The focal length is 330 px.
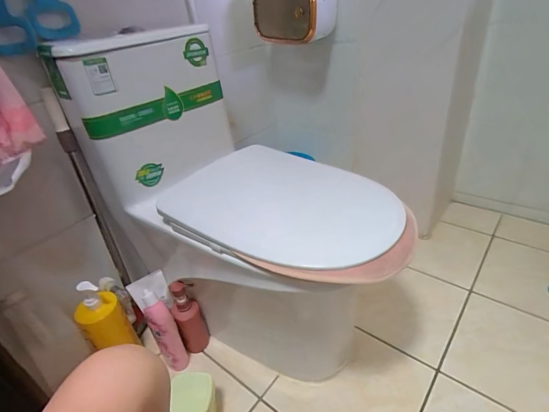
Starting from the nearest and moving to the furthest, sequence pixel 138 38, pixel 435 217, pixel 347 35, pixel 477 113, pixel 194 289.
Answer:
pixel 138 38 → pixel 194 289 → pixel 347 35 → pixel 477 113 → pixel 435 217

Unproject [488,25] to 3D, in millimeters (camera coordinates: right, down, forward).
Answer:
(674, -567, 1032)

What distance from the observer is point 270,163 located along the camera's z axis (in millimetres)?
810

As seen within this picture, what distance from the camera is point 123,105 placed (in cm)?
68.3

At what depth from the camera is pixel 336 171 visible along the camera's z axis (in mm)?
793

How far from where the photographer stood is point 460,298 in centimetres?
98.4

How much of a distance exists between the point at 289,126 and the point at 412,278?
0.763 m

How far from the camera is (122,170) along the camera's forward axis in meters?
0.788

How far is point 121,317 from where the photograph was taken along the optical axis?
2.578ft

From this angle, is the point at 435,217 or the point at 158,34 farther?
the point at 435,217

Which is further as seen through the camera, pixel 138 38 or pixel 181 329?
pixel 181 329

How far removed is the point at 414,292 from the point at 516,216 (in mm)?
657

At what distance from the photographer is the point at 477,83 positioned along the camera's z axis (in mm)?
1181

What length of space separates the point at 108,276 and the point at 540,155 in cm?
153.0

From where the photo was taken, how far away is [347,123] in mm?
1478

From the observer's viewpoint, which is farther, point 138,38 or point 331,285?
point 138,38

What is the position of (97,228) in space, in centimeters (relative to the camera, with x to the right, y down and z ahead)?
(-46.9, 6.0, 86.8)

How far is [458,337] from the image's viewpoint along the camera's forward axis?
2.895 feet

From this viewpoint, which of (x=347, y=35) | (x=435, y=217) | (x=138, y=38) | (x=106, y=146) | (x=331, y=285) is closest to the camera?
(x=331, y=285)

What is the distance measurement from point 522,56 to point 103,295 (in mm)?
1460

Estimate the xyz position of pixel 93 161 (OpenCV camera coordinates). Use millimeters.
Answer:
(-428, -105, 775)

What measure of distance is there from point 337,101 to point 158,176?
0.875m

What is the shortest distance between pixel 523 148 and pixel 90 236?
1510 millimetres
